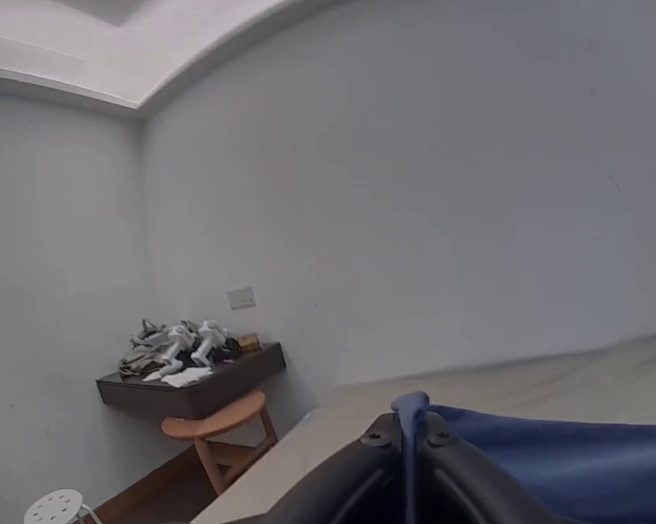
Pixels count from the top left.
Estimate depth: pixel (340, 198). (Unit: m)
1.435 metres
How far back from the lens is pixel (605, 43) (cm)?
85.4 centimetres
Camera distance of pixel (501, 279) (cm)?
115.2 centimetres
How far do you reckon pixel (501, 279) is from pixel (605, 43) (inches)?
46.6 inches
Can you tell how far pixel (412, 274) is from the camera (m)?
1.312 metres
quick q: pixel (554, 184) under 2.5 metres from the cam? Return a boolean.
True
